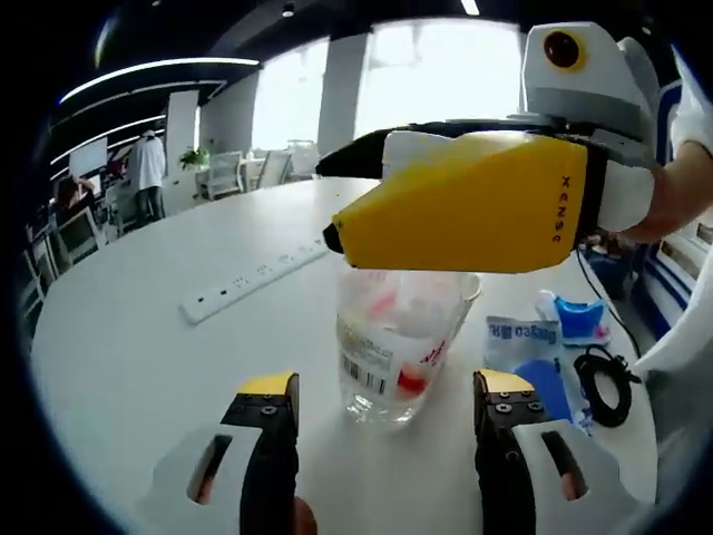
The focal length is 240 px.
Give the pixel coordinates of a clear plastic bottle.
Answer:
(391,354)

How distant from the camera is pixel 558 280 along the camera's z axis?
390mm

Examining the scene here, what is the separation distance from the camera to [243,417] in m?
0.065

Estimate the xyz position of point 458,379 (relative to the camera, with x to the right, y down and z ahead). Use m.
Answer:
(0.071, 0.094, 0.190)

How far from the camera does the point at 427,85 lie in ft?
5.940

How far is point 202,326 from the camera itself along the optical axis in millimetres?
201

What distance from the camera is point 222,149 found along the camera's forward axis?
3735mm

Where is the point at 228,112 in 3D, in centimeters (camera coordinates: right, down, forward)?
(-309.7, -334.3, 323.0)

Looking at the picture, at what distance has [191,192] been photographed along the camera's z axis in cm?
201.0

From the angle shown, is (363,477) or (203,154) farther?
(203,154)

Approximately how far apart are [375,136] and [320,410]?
0.598ft

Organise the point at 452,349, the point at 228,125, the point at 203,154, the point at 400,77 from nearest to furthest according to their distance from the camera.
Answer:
1. the point at 452,349
2. the point at 400,77
3. the point at 203,154
4. the point at 228,125

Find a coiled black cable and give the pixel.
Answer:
(602,385)

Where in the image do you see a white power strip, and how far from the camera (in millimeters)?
(253,281), 285 millimeters

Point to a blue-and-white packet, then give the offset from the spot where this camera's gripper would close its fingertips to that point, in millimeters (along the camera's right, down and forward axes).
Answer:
[533, 362], offset (160, 40, 69)

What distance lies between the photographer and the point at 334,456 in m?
0.123

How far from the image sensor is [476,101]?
1676 millimetres

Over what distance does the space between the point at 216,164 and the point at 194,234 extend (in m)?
2.661

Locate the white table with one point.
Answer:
(134, 358)

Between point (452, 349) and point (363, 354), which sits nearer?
point (363, 354)

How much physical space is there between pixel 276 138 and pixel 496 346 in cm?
399.9

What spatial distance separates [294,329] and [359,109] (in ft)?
9.229
